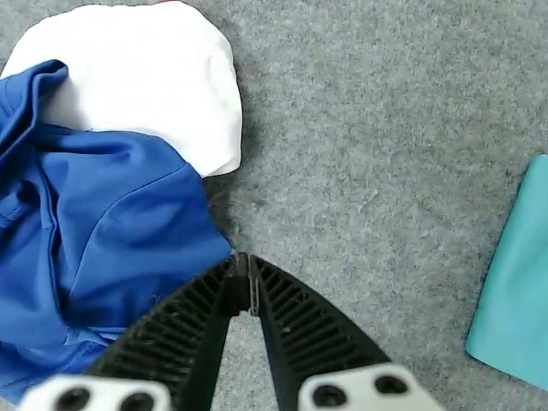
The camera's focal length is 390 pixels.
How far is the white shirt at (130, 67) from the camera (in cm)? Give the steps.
True size ≈ 13.3 cm
Edges: (26, 32), (242, 106)
Size in the image = √((242 − 26)² + (106 − 32)²) = 228 px
Depth = focal length × true size / size in the image = 390 × 13.3 / 228 = 22.8 cm
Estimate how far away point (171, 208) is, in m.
0.22
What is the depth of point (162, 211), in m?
0.22
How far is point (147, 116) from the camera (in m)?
0.23
